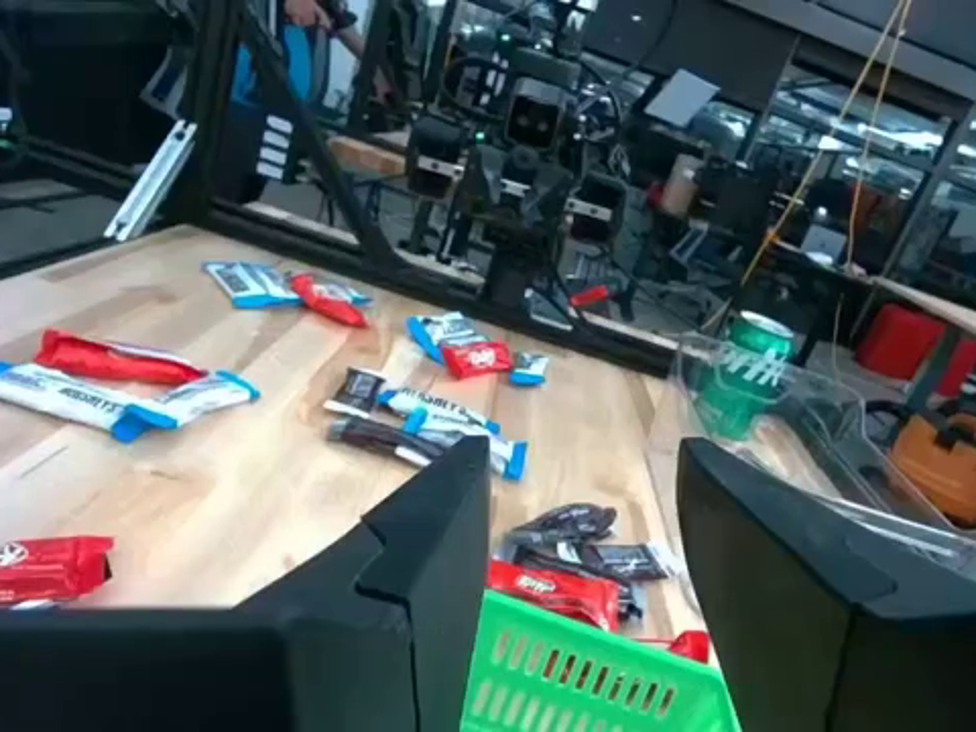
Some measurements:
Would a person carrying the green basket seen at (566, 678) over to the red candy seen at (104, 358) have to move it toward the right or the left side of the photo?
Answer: left
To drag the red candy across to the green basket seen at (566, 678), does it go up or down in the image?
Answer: down
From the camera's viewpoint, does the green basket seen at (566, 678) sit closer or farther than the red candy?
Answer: closer
